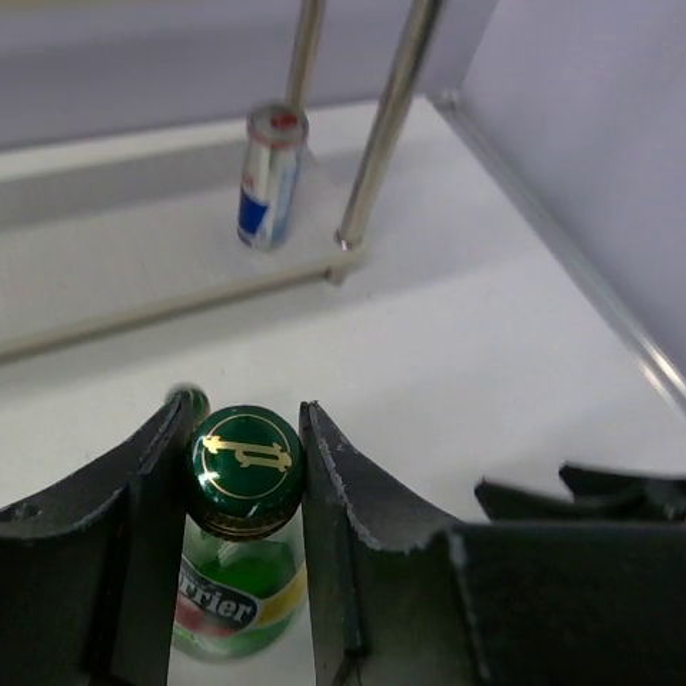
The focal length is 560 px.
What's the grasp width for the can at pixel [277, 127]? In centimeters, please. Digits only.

5.0

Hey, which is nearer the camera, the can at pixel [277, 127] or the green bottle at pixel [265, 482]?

green bottle

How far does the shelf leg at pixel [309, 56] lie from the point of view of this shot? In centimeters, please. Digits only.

56.1

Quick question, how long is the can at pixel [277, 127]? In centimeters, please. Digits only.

13.8

